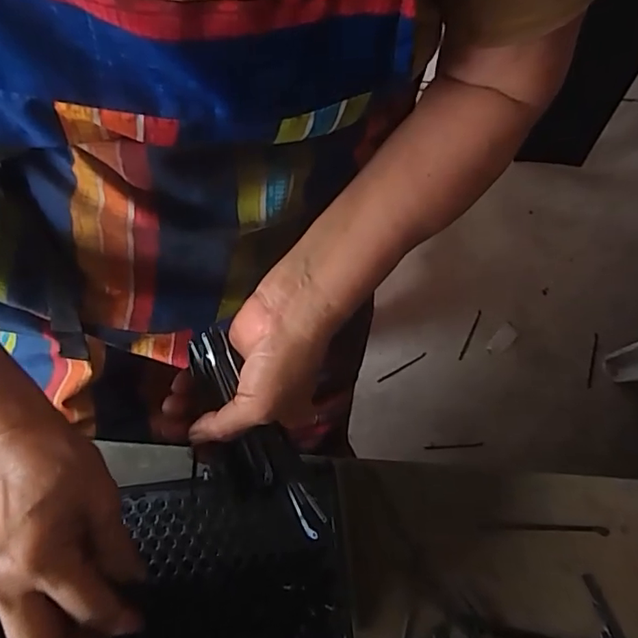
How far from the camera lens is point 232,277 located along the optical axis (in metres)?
0.374

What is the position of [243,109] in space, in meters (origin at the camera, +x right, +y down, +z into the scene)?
(-0.035, -0.097, 0.238)

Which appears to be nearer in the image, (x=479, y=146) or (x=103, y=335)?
(x=479, y=146)

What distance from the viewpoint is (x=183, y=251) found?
33.5 cm

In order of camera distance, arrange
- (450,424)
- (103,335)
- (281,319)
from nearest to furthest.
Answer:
(281,319) < (103,335) < (450,424)

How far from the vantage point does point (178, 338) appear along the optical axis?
1.518 ft

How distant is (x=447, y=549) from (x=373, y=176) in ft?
1.065

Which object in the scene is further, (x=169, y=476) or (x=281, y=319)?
(x=169, y=476)

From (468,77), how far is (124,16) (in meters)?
0.214

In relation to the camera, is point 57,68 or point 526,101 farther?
point 526,101

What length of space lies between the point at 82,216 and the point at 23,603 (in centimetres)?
21.1

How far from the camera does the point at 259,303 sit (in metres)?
0.331

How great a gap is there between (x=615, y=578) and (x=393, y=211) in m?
0.376

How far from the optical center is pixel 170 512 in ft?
1.213

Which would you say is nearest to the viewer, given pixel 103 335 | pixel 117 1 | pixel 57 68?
pixel 117 1

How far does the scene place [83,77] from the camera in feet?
0.704

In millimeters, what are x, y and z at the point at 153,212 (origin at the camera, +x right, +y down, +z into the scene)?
(-99, -64, 307)

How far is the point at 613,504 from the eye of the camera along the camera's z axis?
44.6 cm

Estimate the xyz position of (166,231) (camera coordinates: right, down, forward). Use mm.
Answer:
(-95, -54, 317)

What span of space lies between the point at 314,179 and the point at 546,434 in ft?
2.573

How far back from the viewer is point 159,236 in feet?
1.050

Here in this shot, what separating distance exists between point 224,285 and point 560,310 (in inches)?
32.65

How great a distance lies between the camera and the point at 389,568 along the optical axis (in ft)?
1.461
